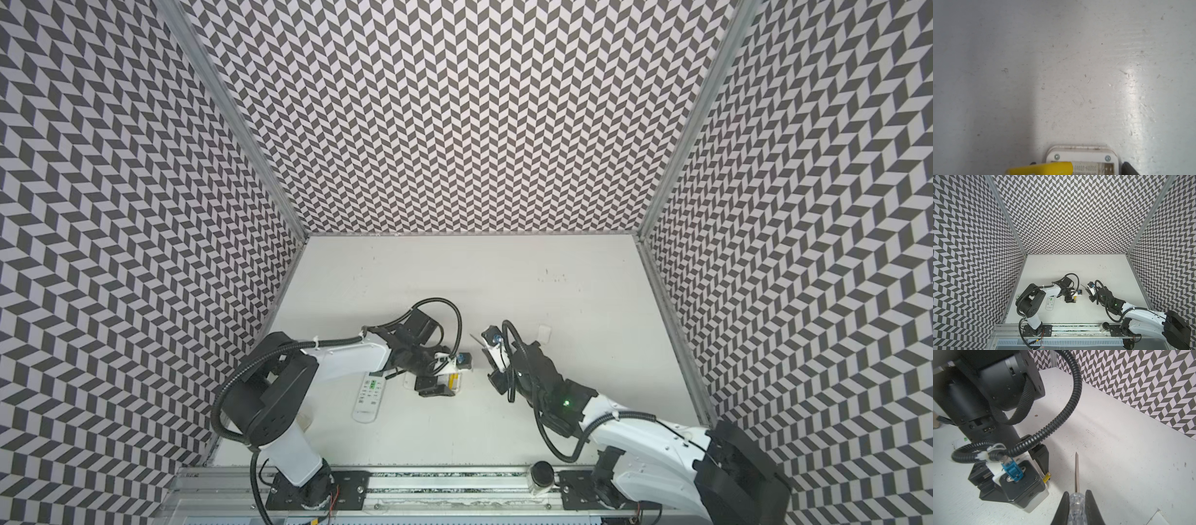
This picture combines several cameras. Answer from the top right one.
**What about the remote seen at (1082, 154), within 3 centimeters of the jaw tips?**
yes

